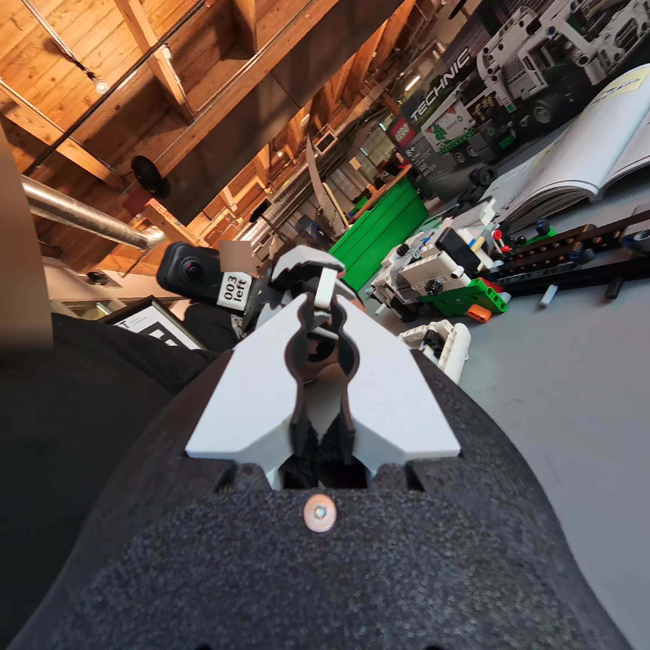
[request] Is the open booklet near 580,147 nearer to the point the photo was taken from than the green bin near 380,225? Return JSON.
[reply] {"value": true}
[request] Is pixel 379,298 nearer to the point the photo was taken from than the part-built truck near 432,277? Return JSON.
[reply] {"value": false}
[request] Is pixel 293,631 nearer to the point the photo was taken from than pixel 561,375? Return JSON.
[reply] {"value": true}
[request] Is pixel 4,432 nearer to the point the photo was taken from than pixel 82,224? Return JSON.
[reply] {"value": true}
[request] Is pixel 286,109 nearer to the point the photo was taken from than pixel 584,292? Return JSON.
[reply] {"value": false}
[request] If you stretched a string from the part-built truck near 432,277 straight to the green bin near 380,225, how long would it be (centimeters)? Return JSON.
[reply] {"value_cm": 41.8}
